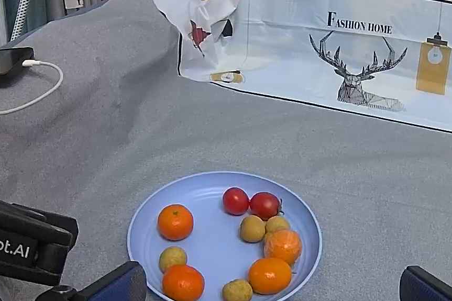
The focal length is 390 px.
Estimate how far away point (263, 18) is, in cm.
74.0
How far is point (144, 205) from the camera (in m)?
0.401
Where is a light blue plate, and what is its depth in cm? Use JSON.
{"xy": [214, 247], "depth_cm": 39.2}
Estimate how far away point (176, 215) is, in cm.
38.8
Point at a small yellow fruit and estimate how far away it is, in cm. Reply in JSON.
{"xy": [238, 292], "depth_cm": 33.2}
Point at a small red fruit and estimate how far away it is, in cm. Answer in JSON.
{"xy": [234, 200], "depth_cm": 42.4}
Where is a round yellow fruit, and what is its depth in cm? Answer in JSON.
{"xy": [173, 254], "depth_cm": 35.6}
